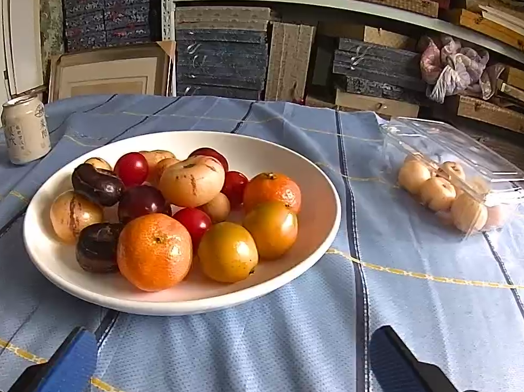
<question>is the orange at (154, 248) thinner than 0.03 m across
A) Yes B) No</question>
<answer>B</answer>
<question>Between the dark purple fruit at (102, 187) and the orange at (154, 248), which is nearer the lens?
A) the orange B) the dark purple fruit</question>
<answer>A</answer>
<question>What's the distance to the white drink can at (24, 124) from the camera position?
A) 0.361 m B) 0.183 m C) 0.257 m</question>
<answer>A</answer>
